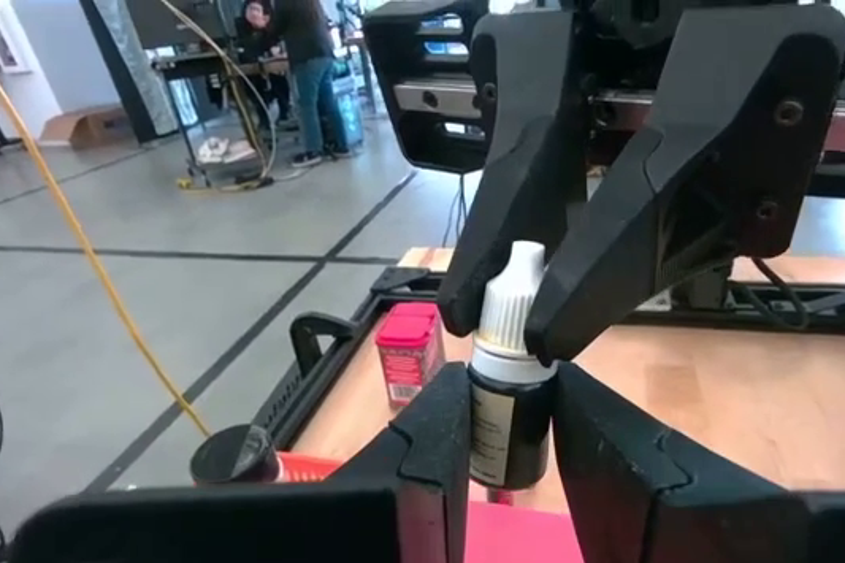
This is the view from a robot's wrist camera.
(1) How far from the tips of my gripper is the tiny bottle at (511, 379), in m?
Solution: 0.015 m
